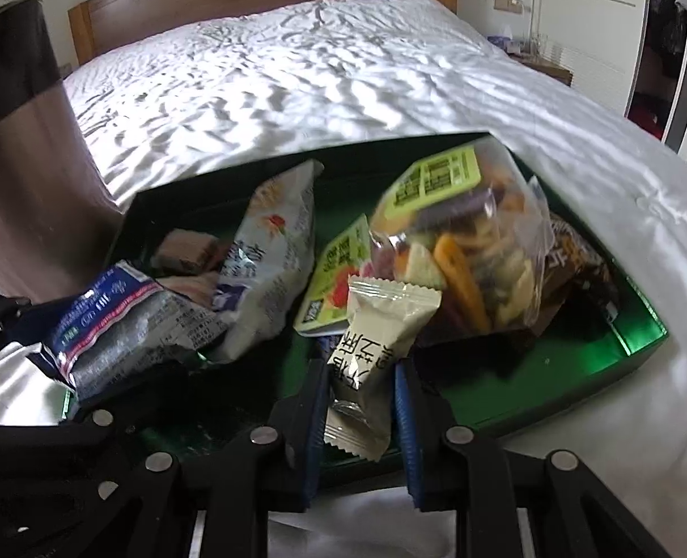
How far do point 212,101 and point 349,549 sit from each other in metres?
0.541

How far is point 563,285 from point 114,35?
6.278ft

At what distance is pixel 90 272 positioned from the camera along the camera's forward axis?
21.2 centimetres

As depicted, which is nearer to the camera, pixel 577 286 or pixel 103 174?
pixel 577 286

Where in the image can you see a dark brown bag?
(574, 262)

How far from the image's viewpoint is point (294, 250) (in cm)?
19.1

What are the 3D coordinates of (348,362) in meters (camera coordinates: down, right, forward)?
(0.028, 0.002, 0.115)

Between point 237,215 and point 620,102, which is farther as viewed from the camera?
point 620,102

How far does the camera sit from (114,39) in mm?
1088

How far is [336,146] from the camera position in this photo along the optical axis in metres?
0.251

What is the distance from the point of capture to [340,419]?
10.8 centimetres

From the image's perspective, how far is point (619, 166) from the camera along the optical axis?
0.857ft

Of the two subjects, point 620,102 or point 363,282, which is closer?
point 363,282

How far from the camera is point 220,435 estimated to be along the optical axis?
138 mm

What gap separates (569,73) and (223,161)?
1.658m

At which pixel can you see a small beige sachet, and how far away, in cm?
(376, 352), 11.5 cm

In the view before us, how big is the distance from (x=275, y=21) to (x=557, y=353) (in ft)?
4.300

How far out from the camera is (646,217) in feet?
0.678

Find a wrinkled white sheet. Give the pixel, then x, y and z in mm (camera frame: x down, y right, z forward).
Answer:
(341,81), at (-296, -6, 465)

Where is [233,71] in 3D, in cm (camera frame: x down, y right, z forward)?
(-42.9, -23.4, 60.7)
